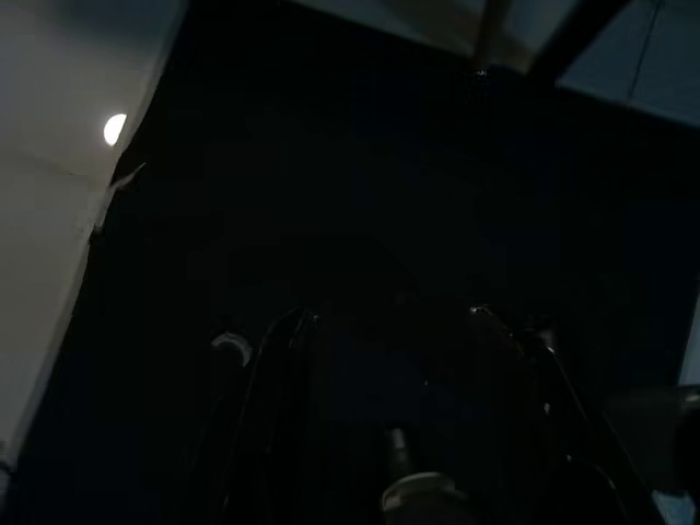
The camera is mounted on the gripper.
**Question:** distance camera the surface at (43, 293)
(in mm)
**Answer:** 667

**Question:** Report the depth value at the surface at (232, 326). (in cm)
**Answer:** 66.3

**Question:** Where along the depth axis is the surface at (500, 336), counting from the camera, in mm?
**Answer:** 94

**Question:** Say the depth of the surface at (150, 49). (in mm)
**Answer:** 764

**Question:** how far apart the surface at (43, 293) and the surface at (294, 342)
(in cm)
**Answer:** 74.3

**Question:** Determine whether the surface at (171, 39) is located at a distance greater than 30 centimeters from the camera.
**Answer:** Yes.

